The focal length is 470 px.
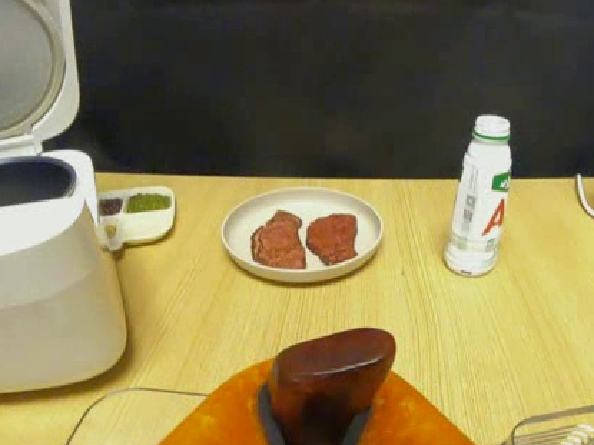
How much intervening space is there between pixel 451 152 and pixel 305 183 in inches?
10.01

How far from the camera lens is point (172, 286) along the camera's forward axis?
19.18 inches

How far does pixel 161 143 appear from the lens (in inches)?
32.69

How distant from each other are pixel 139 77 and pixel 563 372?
808mm

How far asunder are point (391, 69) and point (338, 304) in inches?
17.22

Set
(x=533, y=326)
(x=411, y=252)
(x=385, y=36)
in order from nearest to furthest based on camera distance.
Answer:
1. (x=533, y=326)
2. (x=411, y=252)
3. (x=385, y=36)

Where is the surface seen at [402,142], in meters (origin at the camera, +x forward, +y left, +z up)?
(0.738, -0.177, 0.149)

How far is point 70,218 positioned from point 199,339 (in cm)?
18.9

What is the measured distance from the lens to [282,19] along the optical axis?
65.2 cm

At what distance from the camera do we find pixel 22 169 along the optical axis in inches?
18.21

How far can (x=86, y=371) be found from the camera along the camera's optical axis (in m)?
0.328

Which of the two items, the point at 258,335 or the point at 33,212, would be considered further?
the point at 258,335

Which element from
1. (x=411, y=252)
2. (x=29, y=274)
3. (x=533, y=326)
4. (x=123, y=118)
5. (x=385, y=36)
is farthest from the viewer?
(x=123, y=118)

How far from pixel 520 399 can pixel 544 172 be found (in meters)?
0.556

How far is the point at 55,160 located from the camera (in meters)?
0.445

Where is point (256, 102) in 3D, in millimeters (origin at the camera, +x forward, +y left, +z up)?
(744, 69, 228)

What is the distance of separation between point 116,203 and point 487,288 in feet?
1.724

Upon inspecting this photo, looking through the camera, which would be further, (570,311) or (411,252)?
(411,252)

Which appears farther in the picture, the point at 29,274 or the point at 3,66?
the point at 3,66

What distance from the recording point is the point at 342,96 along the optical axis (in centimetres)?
71.0

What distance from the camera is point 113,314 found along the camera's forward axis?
34.0 cm

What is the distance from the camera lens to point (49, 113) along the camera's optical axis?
0.477m

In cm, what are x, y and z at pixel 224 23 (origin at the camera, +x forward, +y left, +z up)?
(67.3, 12.2, 36.3)
